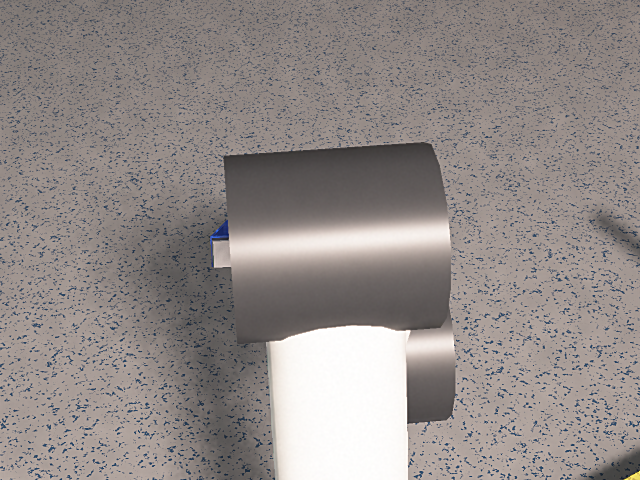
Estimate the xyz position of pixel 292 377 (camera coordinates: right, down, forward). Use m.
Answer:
(-0.010, 0.052, 0.425)

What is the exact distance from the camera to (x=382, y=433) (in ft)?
1.425

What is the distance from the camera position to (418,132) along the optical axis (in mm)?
1313

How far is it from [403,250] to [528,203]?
2.633 ft

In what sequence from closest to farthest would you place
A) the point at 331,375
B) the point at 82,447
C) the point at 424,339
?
the point at 331,375 < the point at 424,339 < the point at 82,447

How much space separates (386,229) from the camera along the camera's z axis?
39.5 centimetres

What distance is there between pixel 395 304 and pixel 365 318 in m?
0.013

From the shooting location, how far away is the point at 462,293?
1.041m

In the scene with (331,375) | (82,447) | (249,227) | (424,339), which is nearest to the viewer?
(249,227)

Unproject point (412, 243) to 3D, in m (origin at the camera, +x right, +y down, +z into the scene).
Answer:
(0.033, 0.001, 0.395)

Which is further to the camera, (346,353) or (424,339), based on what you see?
(424,339)

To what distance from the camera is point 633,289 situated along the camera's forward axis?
104.0 cm

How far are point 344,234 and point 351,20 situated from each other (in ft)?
4.113

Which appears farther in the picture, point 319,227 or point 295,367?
point 295,367

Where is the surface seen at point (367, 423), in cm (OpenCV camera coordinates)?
(1.8, 7.0, 42.9)

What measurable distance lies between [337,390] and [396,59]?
111.2 cm

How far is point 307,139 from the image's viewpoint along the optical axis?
130.4 cm

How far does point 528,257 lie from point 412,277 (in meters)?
0.711

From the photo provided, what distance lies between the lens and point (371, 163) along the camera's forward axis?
40.7 cm

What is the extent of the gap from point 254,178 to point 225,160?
17 mm

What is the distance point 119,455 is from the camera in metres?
0.870

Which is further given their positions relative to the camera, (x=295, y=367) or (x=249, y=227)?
(x=295, y=367)

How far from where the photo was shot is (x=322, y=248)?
393 mm
